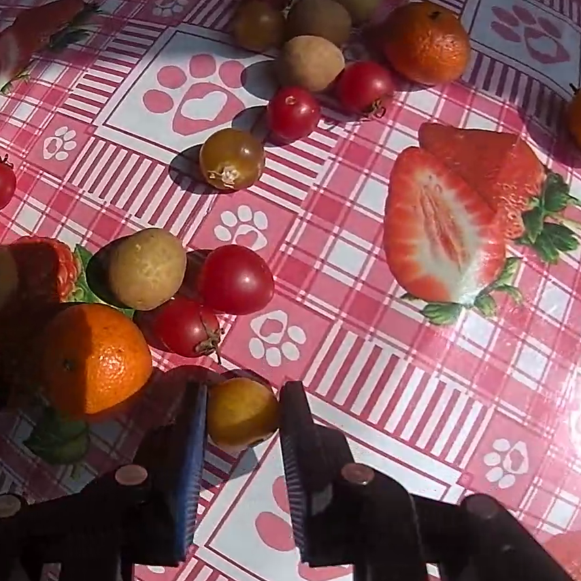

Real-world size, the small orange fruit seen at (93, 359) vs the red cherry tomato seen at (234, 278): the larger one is the small orange fruit.
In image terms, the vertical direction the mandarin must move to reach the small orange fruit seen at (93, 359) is down.
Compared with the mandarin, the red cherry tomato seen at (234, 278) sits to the left in the photo.
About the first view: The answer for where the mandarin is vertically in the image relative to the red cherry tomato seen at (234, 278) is up.
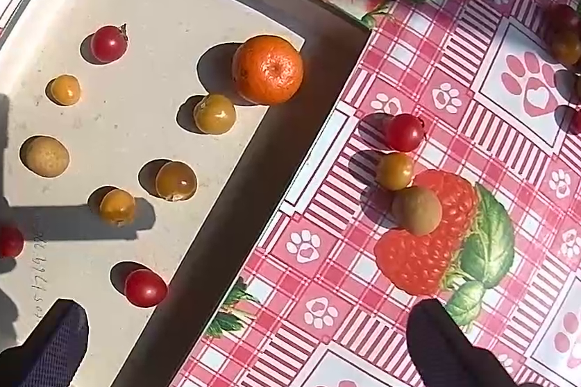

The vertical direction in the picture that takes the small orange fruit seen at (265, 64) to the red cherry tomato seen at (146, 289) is down.
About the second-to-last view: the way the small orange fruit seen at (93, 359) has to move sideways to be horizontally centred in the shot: right.
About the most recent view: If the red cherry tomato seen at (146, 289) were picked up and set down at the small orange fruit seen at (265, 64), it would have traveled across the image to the right.
